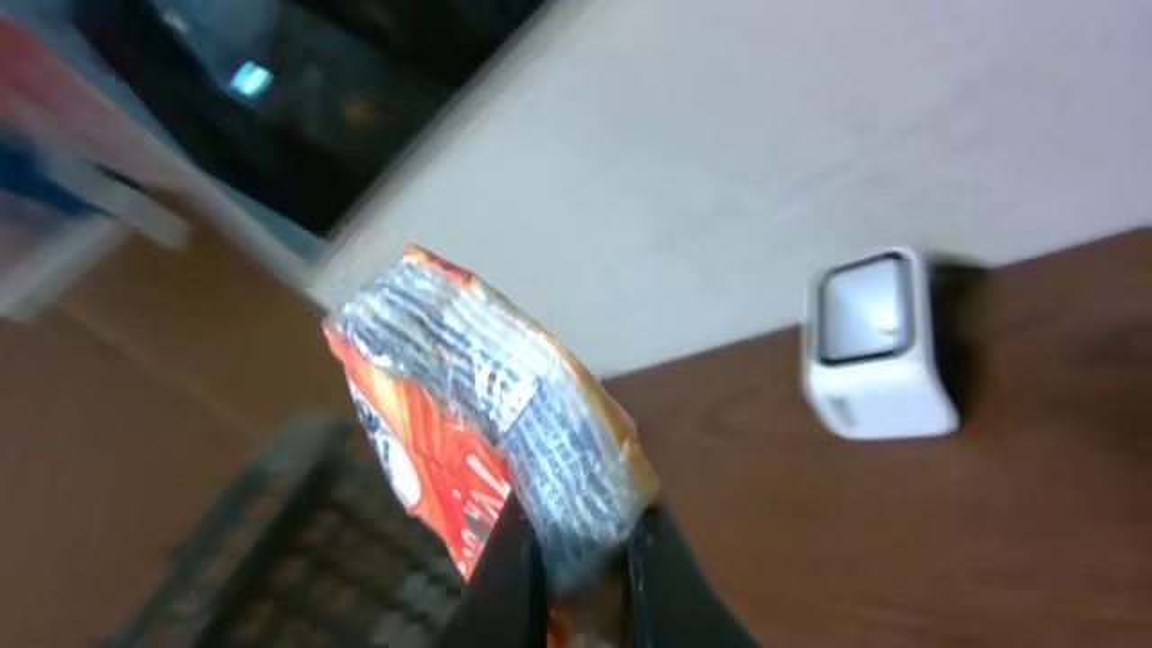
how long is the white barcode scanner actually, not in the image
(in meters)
Approximately 0.132 m
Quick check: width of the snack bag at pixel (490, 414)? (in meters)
Approximately 0.060 m
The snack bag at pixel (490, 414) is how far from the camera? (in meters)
Approximately 0.089 m
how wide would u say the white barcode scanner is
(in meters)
Approximately 0.088 m
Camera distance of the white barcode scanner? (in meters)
Approximately 0.392 m
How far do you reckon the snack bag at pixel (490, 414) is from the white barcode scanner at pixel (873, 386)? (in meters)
Approximately 0.374 m
